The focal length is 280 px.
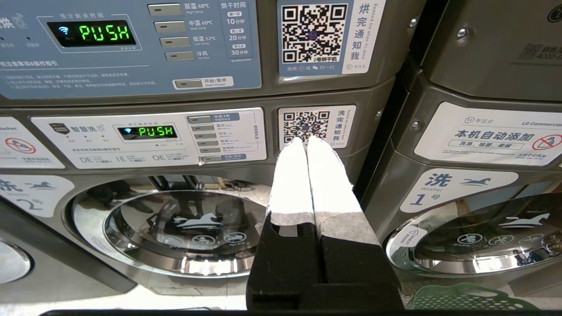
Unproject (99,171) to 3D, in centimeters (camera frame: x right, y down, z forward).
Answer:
(-27.3, 2.0, 42.8)

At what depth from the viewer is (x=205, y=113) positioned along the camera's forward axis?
13.62 inches

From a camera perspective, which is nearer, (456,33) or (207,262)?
(456,33)

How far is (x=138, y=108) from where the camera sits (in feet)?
1.09

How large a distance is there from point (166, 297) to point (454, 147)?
115.2 centimetres

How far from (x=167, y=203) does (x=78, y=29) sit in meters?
0.36

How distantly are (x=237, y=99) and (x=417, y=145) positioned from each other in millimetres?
270

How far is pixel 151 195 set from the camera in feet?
1.71

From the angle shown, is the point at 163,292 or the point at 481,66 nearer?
the point at 481,66

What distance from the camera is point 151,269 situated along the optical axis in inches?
30.92

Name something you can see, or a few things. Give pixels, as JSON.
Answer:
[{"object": "laundry basket", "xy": [466, 301]}]

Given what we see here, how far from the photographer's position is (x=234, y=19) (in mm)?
259

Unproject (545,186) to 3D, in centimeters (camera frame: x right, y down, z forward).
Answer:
(44.1, 4.8, 47.6)

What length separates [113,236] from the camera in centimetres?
64.1

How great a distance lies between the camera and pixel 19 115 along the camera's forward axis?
33.5 centimetres

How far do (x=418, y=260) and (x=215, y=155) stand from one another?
25.65 inches

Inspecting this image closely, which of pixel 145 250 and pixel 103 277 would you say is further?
pixel 103 277

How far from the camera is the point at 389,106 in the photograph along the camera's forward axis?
454mm
